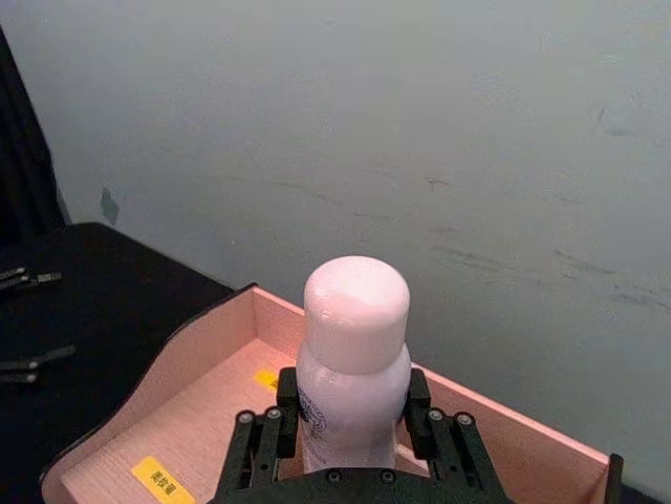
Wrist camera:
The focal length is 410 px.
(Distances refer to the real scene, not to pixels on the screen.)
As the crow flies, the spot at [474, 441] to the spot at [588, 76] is 24.4 cm.
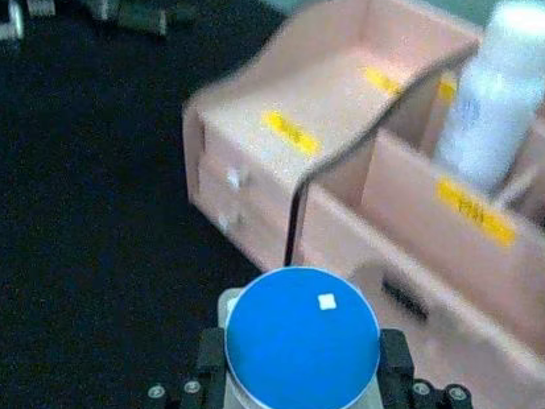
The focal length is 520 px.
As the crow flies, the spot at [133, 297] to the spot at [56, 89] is 26.8 cm.
